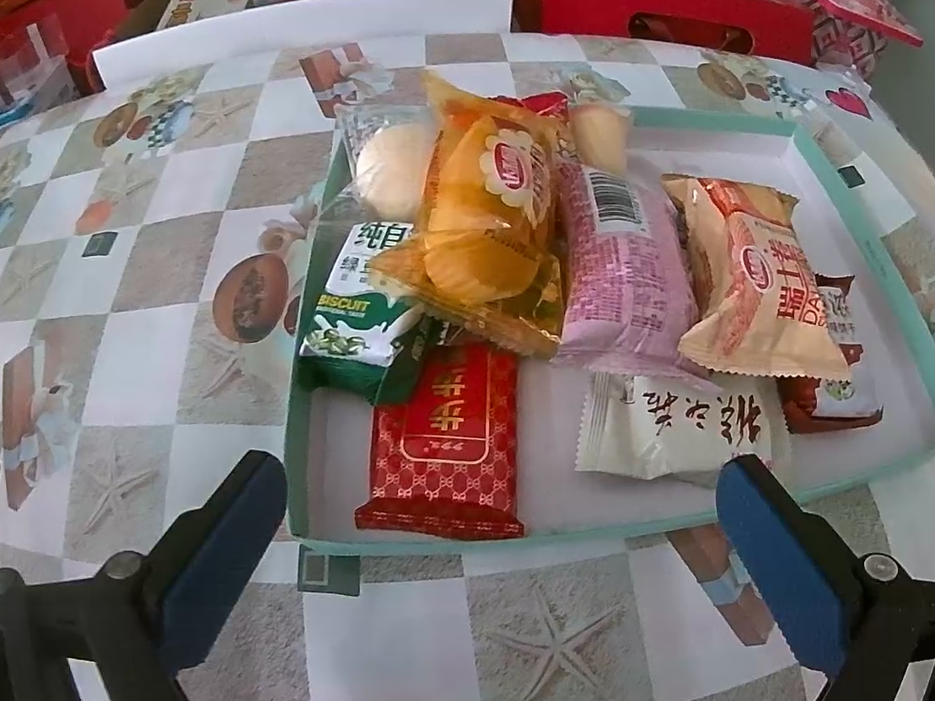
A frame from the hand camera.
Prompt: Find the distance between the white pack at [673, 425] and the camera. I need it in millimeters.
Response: About 182 millimeters

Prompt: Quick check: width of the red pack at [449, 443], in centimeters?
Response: About 5.4 centimeters

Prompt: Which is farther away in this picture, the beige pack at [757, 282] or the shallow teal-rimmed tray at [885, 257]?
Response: The shallow teal-rimmed tray

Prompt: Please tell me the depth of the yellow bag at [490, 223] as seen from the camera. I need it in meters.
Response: About 0.158 meters

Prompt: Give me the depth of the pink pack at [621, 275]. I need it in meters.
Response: About 0.170 meters

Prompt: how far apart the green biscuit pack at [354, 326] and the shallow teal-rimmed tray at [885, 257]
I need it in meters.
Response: About 0.269 meters

